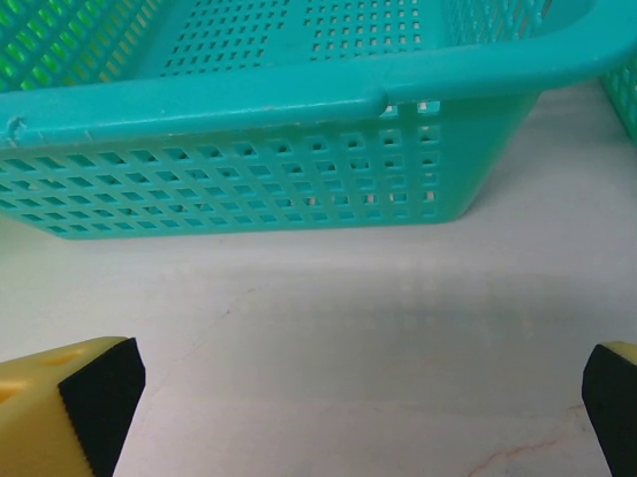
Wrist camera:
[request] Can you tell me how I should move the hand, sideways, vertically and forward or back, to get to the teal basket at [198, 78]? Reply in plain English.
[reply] The arm brings its fingertips to the teal basket at [198, 78] by translating the gripper 3.6 cm to the left, 5.2 cm up and 3.2 cm forward.
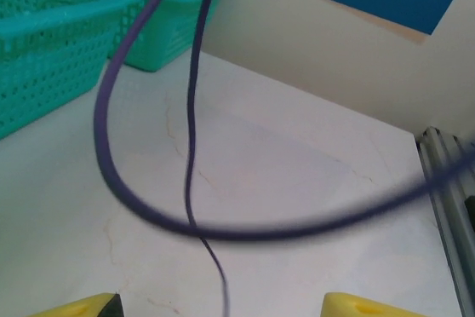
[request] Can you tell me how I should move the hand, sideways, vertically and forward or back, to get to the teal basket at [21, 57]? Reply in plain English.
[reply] The arm brings its fingertips to the teal basket at [21, 57] by translating the gripper 13.7 cm to the left, 5.2 cm up and 17.5 cm forward.
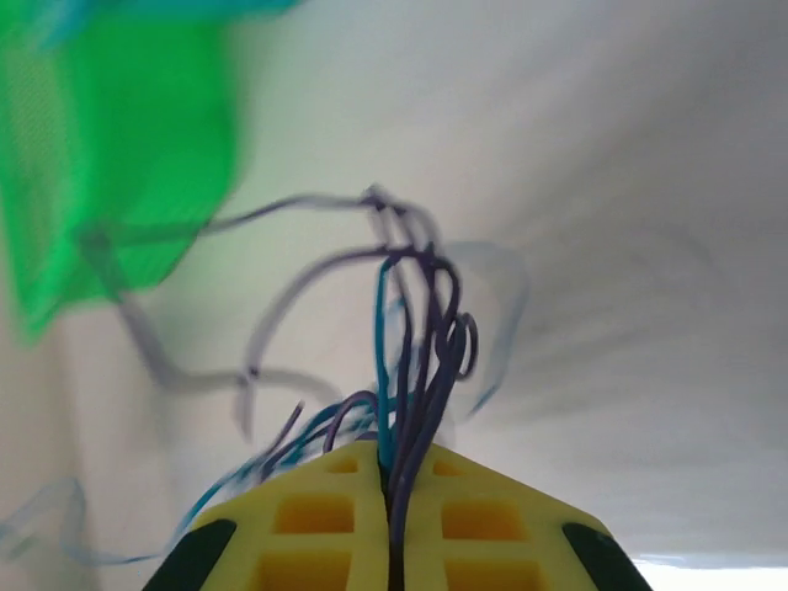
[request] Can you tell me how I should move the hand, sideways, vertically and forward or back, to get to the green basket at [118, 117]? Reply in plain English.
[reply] The arm brings its fingertips to the green basket by translating the gripper 12.7 cm to the left, 4.7 cm up and 16.1 cm forward.
